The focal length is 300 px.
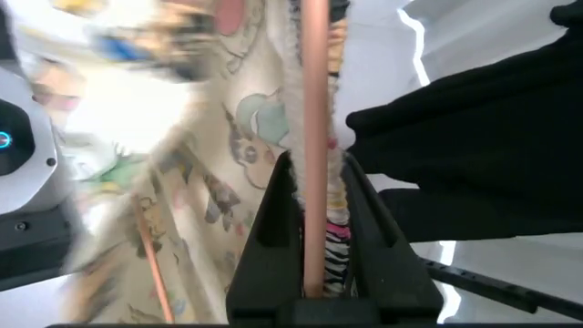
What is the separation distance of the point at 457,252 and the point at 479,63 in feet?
2.533

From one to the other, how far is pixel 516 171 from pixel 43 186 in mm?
492

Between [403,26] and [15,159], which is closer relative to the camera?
[15,159]

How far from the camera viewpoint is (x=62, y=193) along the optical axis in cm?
28.0

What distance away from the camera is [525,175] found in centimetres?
32.3

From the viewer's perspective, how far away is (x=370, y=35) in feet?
4.256

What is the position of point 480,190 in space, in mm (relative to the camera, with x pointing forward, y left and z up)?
(353, -229, -32)

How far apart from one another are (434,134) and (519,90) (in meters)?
0.126

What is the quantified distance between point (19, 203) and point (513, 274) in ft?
4.426

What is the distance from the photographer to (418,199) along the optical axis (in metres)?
0.401

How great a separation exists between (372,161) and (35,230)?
54.8 centimetres

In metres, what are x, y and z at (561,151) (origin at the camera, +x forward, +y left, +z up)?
(0.313, -0.291, 0.014)

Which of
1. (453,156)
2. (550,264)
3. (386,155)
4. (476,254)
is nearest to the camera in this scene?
(453,156)

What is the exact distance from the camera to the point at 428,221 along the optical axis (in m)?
0.375

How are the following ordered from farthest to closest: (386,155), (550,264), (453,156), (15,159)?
(550,264) > (386,155) > (453,156) > (15,159)

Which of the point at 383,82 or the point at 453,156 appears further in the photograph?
the point at 383,82

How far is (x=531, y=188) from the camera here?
1.012 ft

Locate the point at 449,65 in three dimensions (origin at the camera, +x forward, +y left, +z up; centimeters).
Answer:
(121.5, -66.0, 41.3)

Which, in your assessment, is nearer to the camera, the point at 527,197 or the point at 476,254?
the point at 527,197

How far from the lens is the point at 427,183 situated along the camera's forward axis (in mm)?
448

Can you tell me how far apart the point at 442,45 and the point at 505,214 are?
1.148m

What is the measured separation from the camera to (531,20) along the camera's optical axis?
923 mm

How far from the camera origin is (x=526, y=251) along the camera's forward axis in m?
0.983
